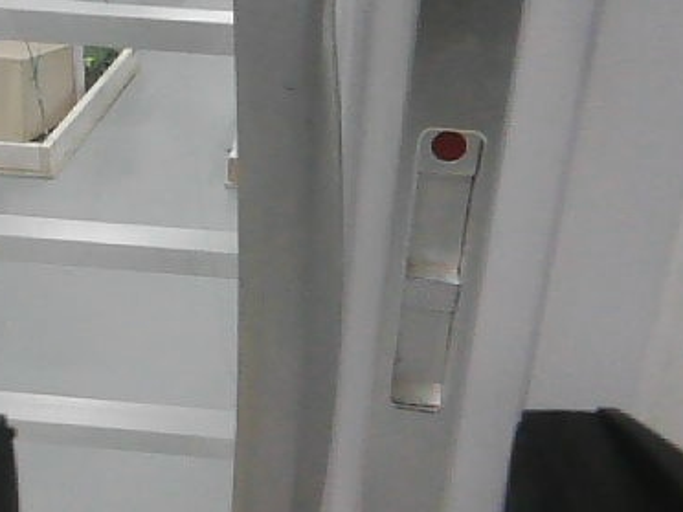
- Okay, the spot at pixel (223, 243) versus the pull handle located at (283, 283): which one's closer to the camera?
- The pull handle located at (283, 283).
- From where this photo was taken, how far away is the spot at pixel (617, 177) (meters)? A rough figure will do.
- 0.25 meters.
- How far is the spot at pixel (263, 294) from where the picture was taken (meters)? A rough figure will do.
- 0.22 meters.
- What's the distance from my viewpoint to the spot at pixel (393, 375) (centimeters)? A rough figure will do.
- 28 centimeters.
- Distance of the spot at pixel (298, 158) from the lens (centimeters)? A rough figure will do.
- 21 centimeters.
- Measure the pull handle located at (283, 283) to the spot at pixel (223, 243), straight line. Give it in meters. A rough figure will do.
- 0.06 meters.
